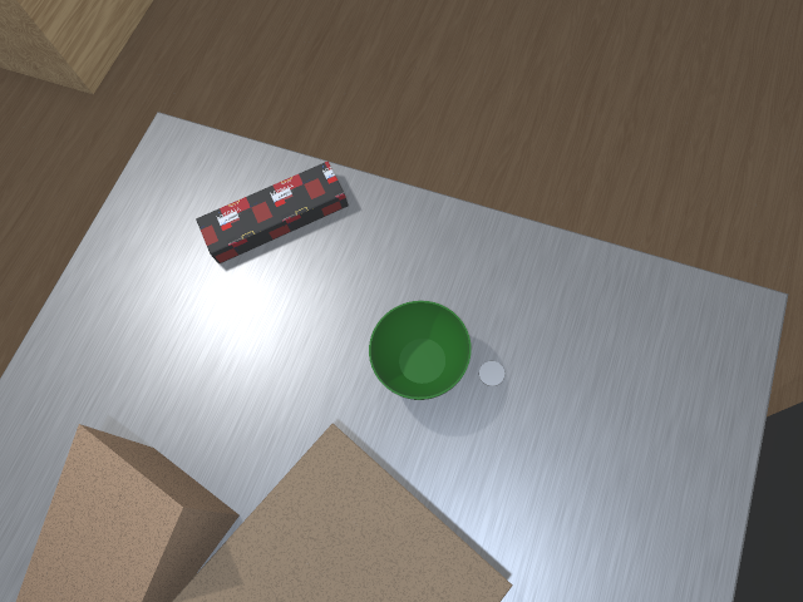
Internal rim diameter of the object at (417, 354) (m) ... 0.077 m
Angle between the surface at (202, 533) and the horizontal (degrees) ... 90°
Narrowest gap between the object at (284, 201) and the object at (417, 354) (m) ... 0.125 m
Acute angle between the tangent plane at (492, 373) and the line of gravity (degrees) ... 90°
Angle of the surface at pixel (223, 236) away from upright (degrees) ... 90°
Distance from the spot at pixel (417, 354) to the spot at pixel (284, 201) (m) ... 0.182 m
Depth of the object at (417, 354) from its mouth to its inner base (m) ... 0.036 m
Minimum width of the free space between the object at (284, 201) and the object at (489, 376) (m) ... 0.193 m
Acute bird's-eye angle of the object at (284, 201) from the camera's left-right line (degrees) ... 25°
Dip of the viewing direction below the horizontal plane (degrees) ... 69°
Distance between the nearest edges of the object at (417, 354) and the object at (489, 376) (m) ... 0.021 m
